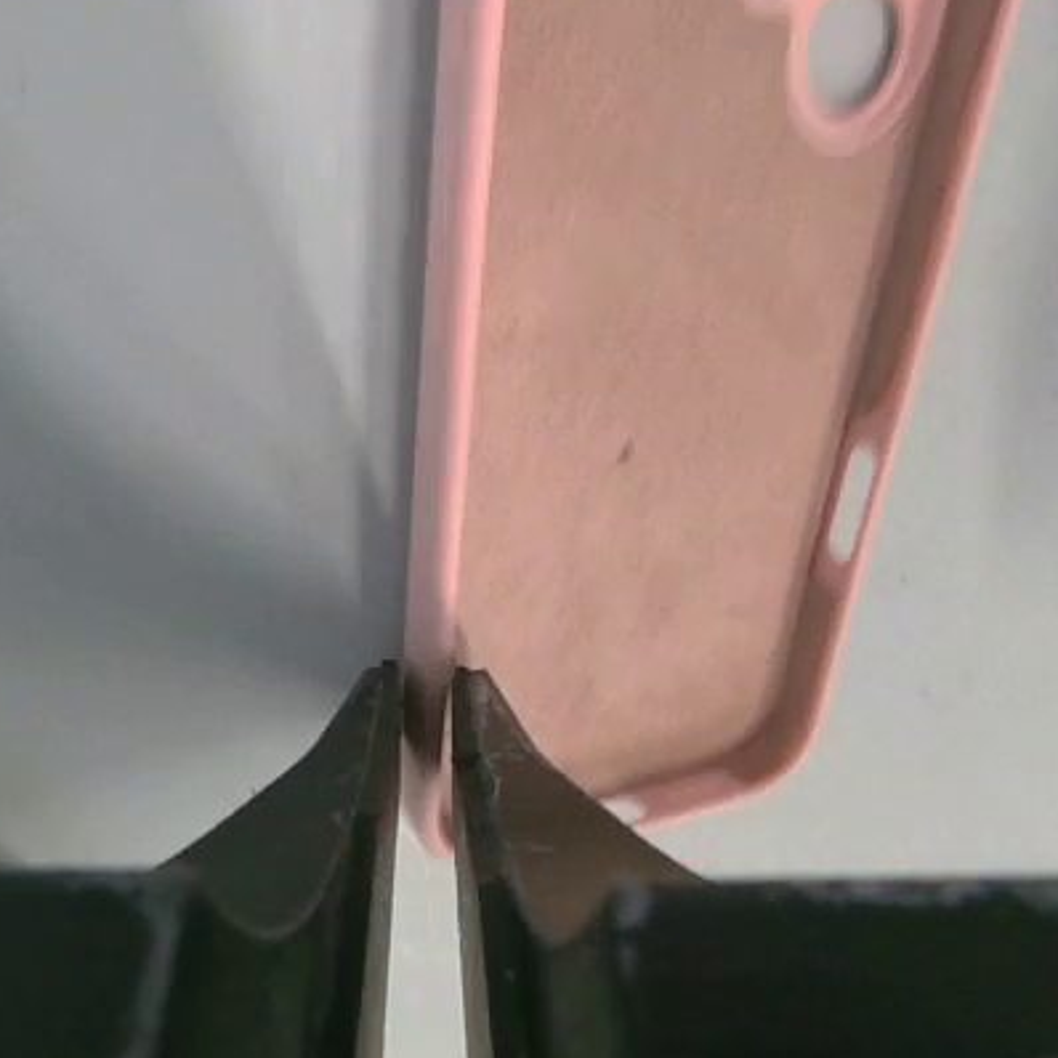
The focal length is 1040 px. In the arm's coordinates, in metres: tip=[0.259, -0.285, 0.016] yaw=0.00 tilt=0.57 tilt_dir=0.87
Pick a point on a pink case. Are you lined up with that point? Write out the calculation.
Pink case: at (687, 261)
Going straight down, the gripper lands at: (402, 666)
Gap right in the picture ≈ 0.041 m
Gap up in the picture ≈ 0.057 m
Picture right, in the arm's axes = (cos(yaw), sin(yaw)) = (cos(0.00), sin(0.00)) = (1.000, 0.000)
Picture up, in the arm's axes = (-sin(yaw), cos(yaw)) = (0.000, 1.000)
Move = gap right × picture right + gap up × picture up = 0.041 × (1.000, 0.000) + 0.057 × (0.000, 1.000) = (0.041, 0.057) m
Target = tip + move = (0.259, -0.285) + (0.041, 0.057) = (0.300, -0.228) m
Distance to move = √(0.041² + 0.057²) = 0.070 m
Lined up (within 0.02 m)? 0.070 ≥ 0.02, so no
